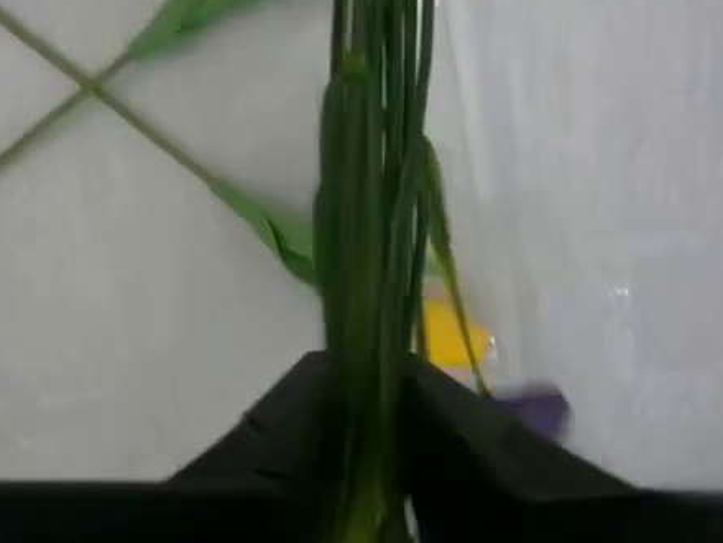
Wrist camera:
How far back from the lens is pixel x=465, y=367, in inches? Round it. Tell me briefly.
Relative to the camera, pixel x=465, y=367 sits at a depth of 11 inches.
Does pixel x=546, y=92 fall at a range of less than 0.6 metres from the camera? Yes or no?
Yes.
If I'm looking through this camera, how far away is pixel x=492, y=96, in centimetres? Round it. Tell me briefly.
From the viewpoint of this photo, pixel x=492, y=96 is 25 centimetres away.
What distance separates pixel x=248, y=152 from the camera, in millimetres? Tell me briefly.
Pixel x=248, y=152 is at a depth of 249 millimetres.
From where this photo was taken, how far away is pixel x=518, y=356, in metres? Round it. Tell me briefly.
Pixel x=518, y=356 lies at roughly 0.28 metres from the camera.
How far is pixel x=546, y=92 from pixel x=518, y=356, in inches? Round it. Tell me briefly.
The estimated distance from pixel x=518, y=356 to pixel x=546, y=92 is 5 inches.
